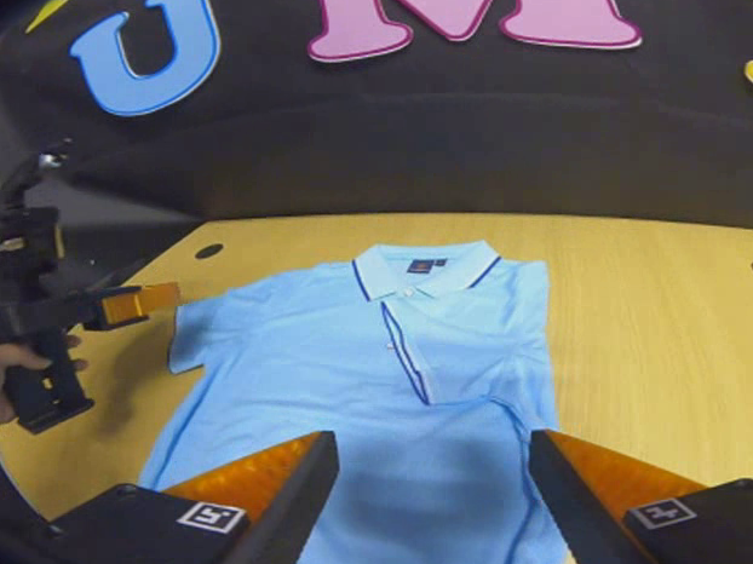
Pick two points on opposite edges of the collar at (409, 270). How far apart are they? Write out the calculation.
Real size ~ 17.5 cm
Edges: (356, 273), (494, 266)
Apparent size = sqrt((494 - 356)**2 + (273 - 266)**2) = 138 px
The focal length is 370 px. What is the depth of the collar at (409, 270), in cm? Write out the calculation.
Distance = focal length * real size / apparent size = 370 * 17.5 / 138 = 46.9 cm
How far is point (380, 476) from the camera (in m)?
0.252
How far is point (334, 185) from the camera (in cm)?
56.0
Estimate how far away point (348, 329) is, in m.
0.390
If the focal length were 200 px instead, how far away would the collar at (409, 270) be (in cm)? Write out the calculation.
Distance = focal length * real size / apparent size = 200 * 17.5 / 138 = 25.4 cm
